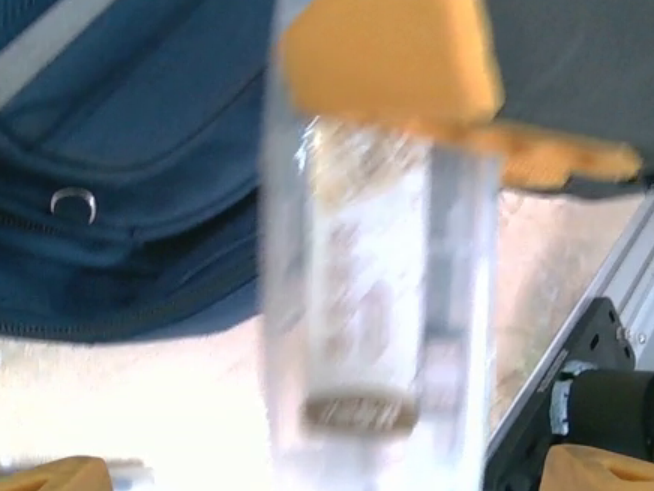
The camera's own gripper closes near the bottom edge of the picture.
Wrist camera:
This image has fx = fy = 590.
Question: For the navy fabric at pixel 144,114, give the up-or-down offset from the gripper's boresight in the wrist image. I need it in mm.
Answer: 35 up

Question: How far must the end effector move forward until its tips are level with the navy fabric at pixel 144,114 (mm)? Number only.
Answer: 107

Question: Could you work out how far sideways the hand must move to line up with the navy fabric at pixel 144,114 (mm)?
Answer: 53 left

